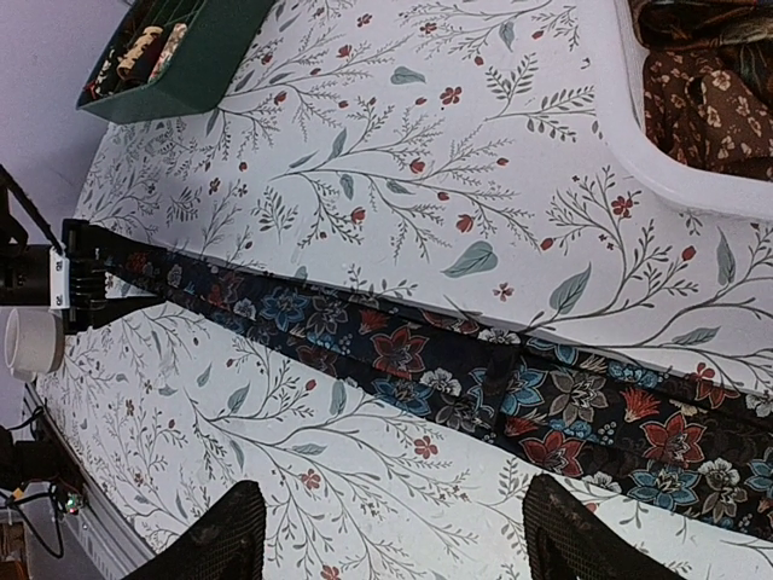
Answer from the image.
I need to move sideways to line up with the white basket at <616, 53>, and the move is nine centimetres right.
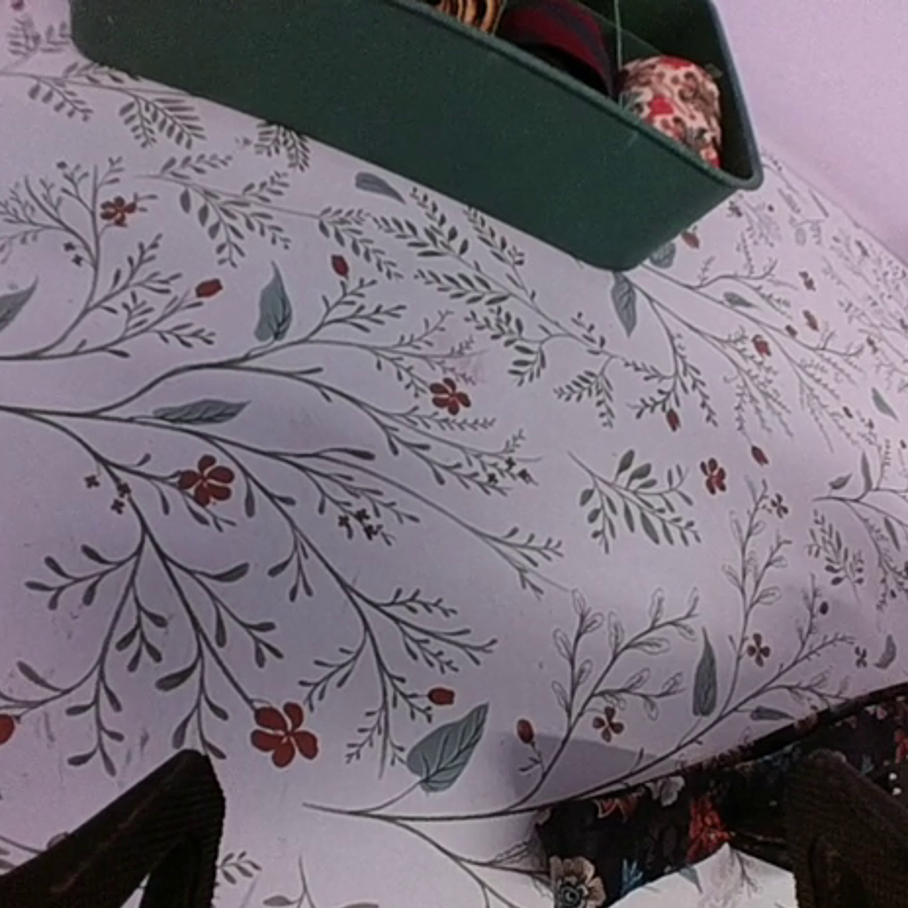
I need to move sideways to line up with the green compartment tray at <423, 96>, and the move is three centimetres left.
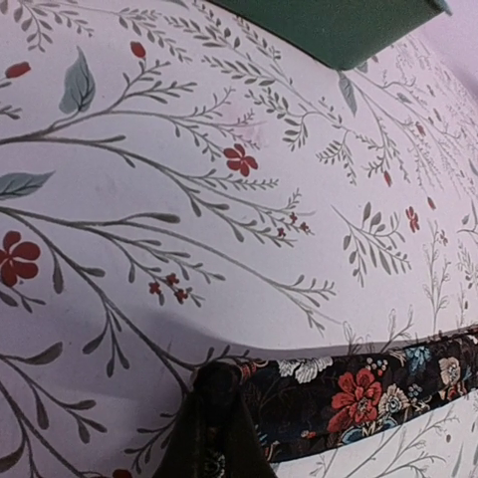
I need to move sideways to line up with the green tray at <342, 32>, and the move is seven centimetres right.
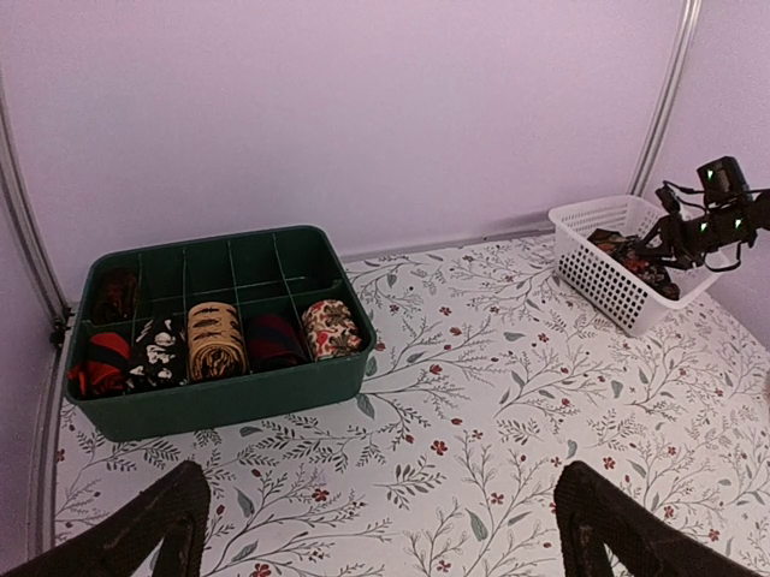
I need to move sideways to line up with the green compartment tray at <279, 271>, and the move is thirteen centimetres left.
